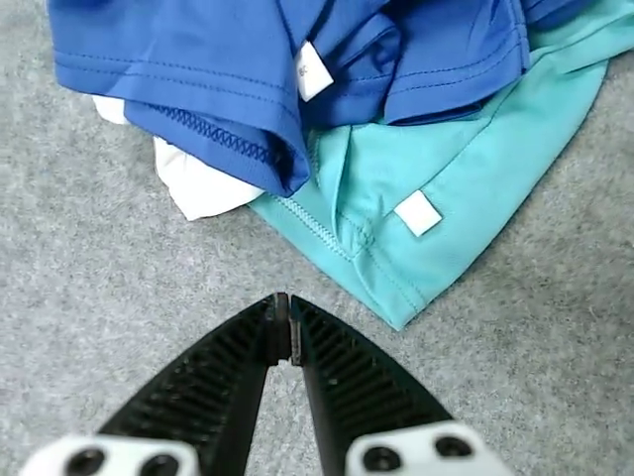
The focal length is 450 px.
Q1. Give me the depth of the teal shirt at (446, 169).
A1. 20 cm

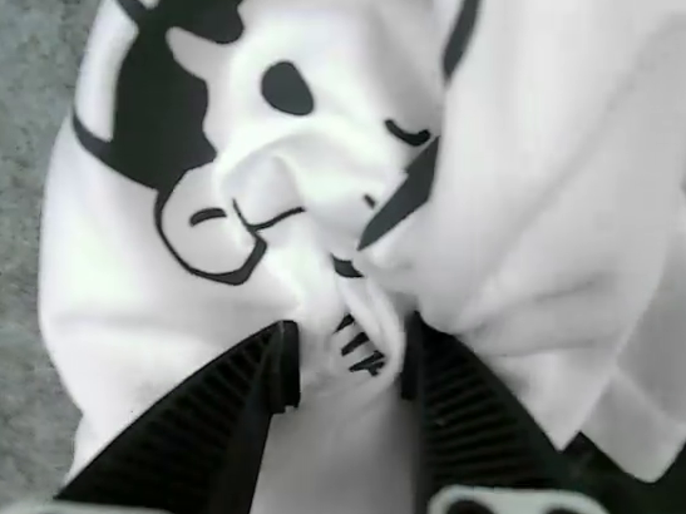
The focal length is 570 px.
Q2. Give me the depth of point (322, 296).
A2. 12 cm

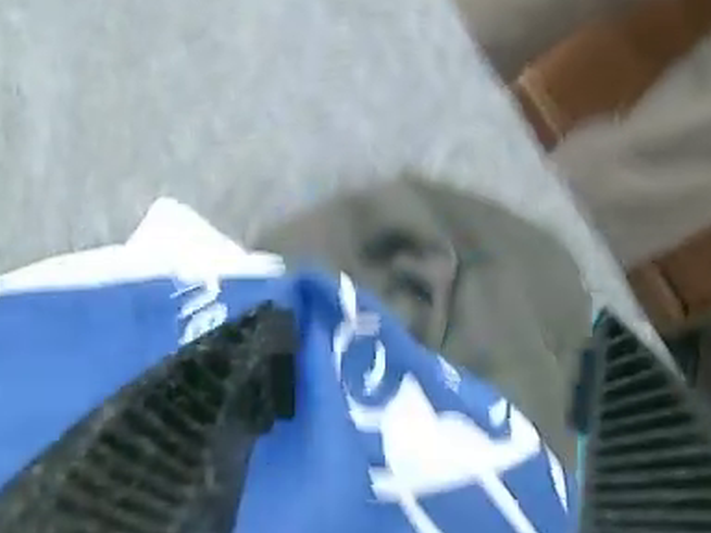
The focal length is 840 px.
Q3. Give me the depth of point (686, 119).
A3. 68 cm

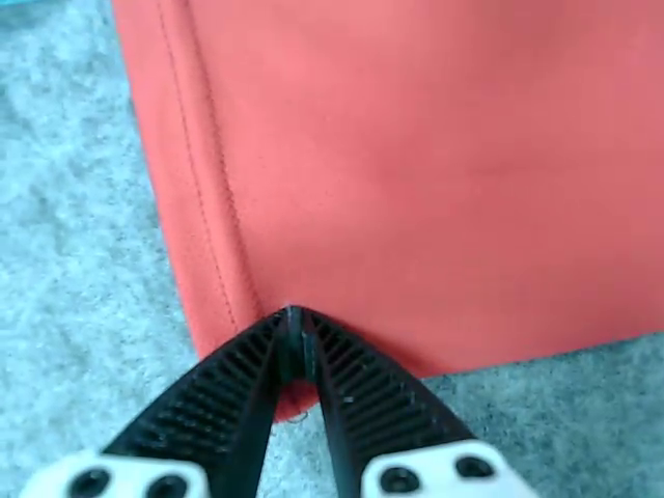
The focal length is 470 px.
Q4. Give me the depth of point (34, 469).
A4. 13 cm

